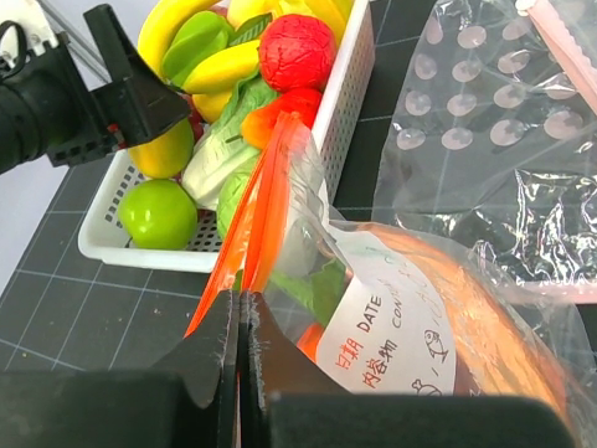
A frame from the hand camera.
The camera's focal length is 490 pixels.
Prompt: Would rotating the camera to the left push the bag seen at (499, 164) further from the centre of view?
A: yes
B: no
Response: A: yes

Prompt: Suppose the image is cut in two down the middle and only the left piece is saved. Is the bag seen at (499, 164) in the saved piece?
A: yes
B: no
Response: B: no

